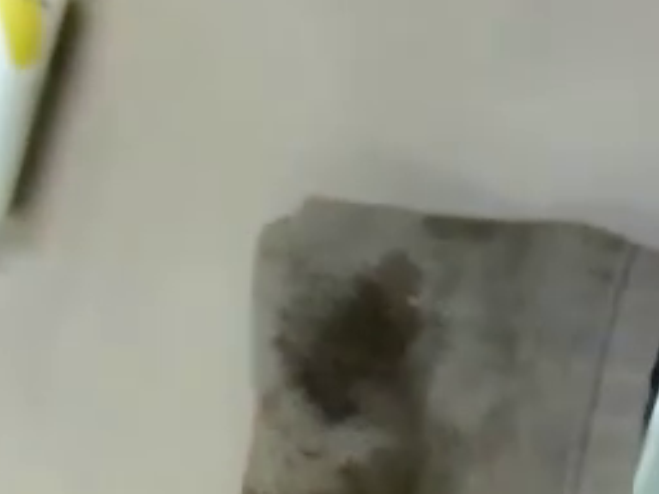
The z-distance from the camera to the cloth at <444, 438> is 28.6 cm.
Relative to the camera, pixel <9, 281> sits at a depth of 40.9 cm.
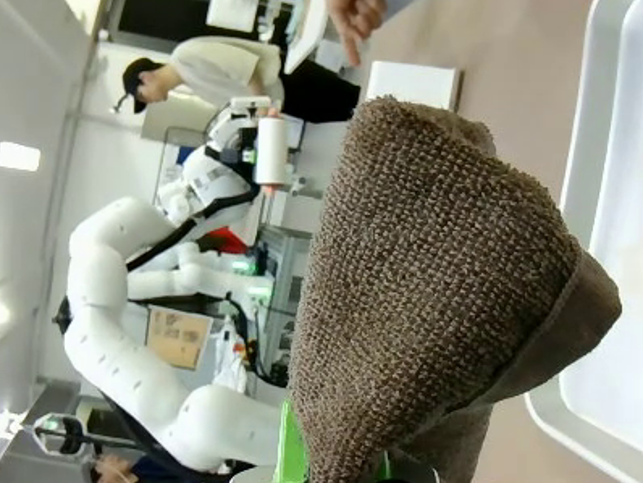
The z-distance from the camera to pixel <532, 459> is 44.0 cm.
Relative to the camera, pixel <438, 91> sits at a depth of 70.4 cm.
